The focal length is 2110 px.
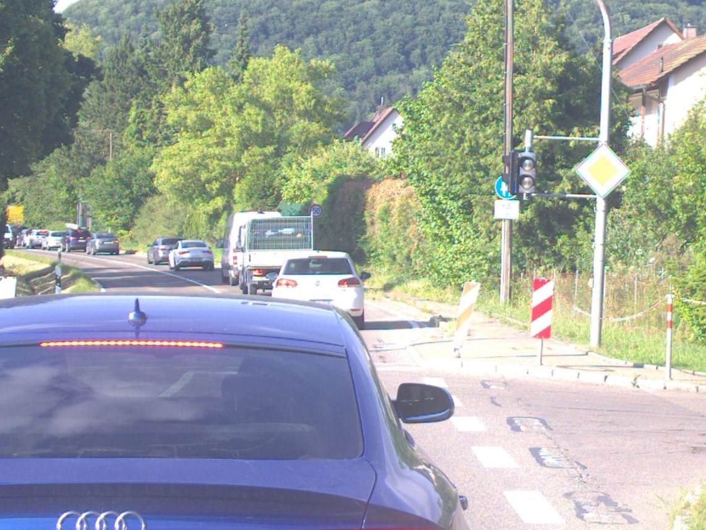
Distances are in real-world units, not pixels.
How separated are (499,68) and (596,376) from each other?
95.5 ft

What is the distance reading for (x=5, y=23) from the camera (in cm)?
7025

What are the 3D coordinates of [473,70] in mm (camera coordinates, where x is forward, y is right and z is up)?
(54659, 3113, 5009)

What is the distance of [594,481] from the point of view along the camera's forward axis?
565 inches

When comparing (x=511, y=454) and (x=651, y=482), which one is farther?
(x=511, y=454)

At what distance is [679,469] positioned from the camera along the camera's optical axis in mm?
15437

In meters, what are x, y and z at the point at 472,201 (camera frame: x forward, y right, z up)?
(56.22, 3.19, 1.69)

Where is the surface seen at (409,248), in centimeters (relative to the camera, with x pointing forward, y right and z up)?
(7260, 196, 55)

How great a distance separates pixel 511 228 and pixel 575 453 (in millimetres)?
38311

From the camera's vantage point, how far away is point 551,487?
13.9 meters

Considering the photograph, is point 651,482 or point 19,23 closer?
point 651,482

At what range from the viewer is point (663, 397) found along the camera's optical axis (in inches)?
938

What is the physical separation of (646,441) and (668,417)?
10.8ft

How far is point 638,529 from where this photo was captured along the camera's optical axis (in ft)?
38.9

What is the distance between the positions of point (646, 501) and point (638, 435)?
5392 mm

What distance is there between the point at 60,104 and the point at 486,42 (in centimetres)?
2236

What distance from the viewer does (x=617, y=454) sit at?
16290mm

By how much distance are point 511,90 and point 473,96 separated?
1.08 metres

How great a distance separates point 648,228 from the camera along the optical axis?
1782 inches

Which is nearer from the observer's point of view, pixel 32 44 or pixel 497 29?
pixel 497 29

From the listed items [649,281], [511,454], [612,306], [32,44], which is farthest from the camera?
[32,44]

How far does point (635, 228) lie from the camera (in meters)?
44.9

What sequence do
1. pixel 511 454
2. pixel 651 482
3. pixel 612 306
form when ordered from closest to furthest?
pixel 651 482 < pixel 511 454 < pixel 612 306
